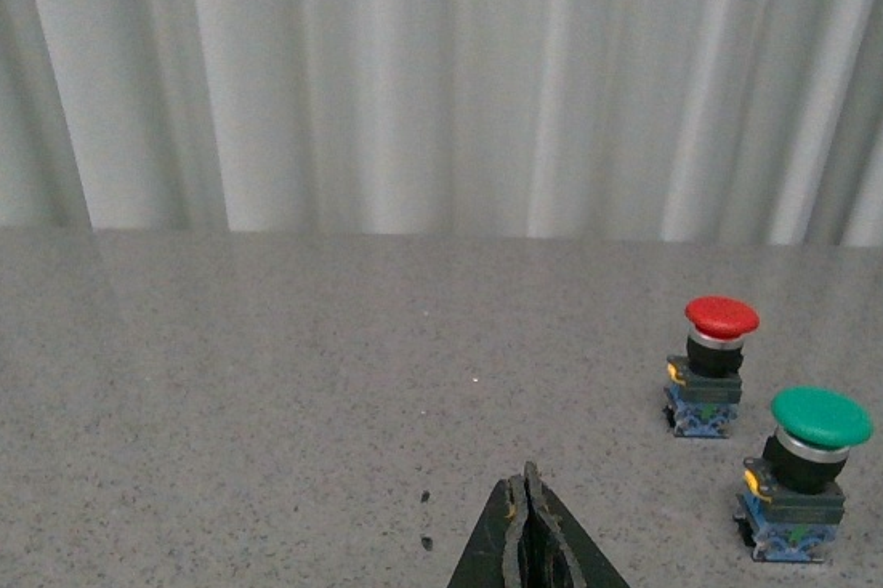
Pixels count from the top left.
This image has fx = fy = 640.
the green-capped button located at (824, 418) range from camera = 26.0 cm.
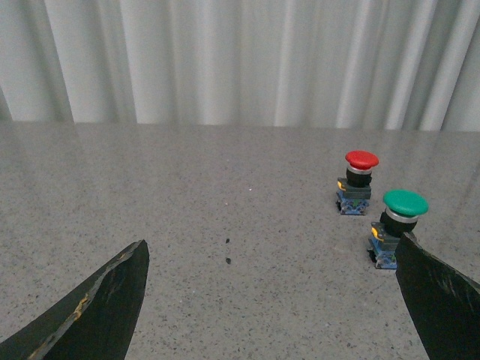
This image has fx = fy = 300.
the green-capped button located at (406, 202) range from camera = 27.2 cm.
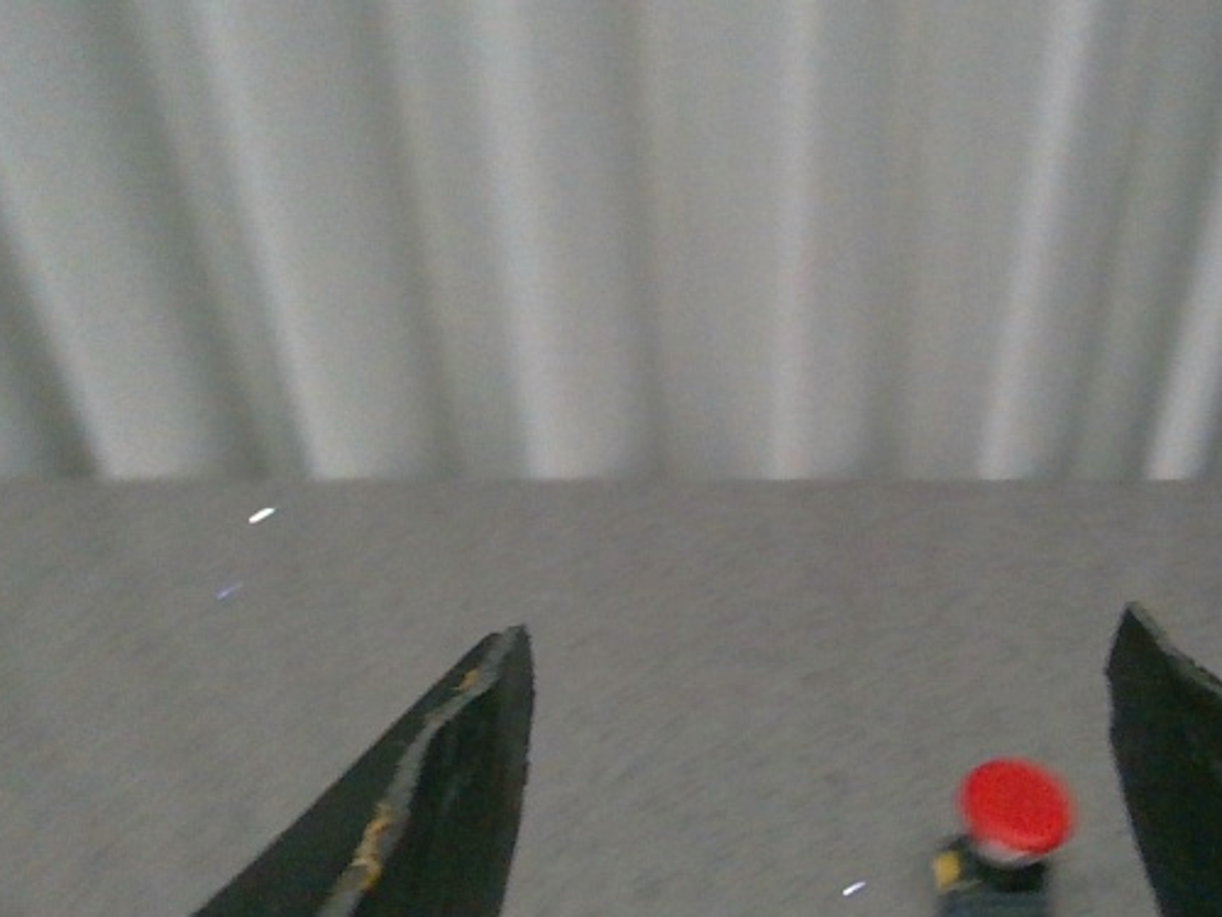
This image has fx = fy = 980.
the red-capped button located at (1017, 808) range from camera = 33.4 cm.
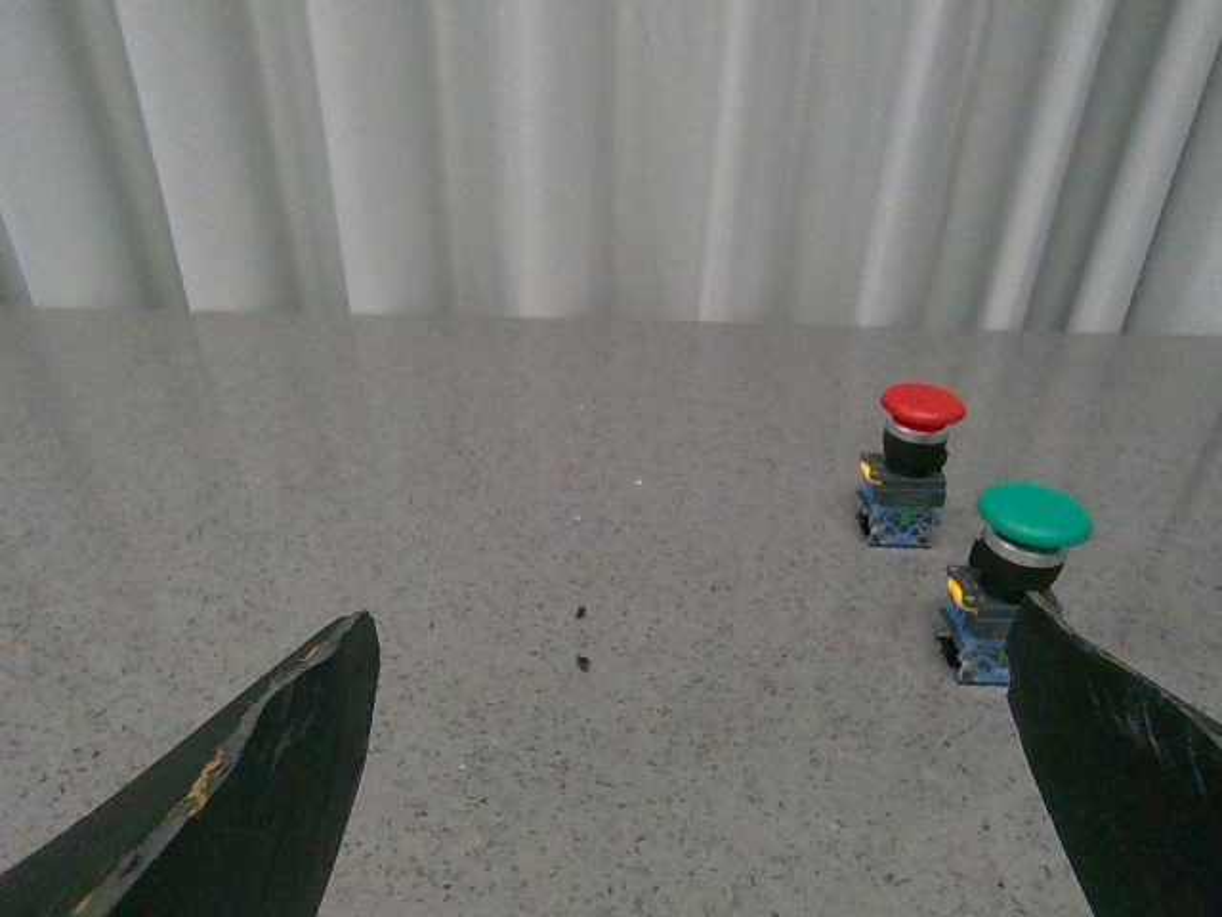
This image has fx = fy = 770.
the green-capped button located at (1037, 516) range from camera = 27.1 cm.
